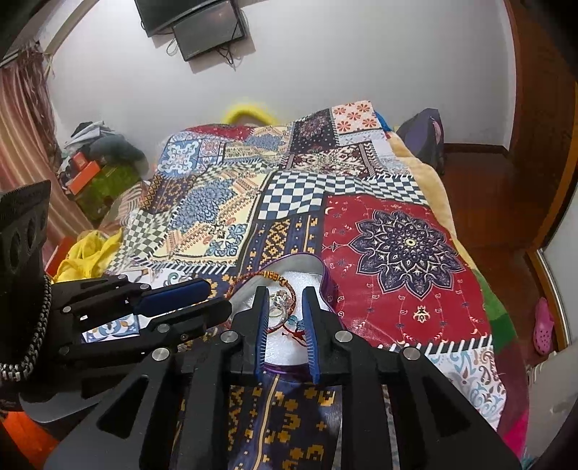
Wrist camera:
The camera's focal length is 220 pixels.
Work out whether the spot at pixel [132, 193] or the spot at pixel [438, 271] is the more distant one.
spot at pixel [132, 193]
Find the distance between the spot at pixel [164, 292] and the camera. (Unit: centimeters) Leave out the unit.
13
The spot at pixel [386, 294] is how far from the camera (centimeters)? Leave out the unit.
16
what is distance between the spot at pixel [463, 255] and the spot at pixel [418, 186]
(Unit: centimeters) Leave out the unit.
17
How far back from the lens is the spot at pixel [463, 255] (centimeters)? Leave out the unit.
18
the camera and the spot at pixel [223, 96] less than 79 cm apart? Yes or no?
no
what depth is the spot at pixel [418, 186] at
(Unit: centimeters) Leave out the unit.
31
